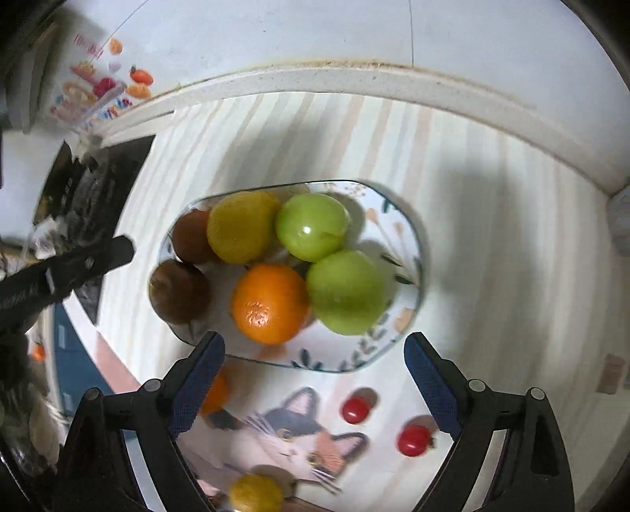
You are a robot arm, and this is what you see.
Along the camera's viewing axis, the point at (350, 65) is 198 mm out.
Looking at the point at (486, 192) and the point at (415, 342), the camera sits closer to the point at (415, 342).
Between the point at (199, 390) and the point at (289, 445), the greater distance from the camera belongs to the point at (289, 445).
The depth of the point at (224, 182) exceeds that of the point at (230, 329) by 45 mm.
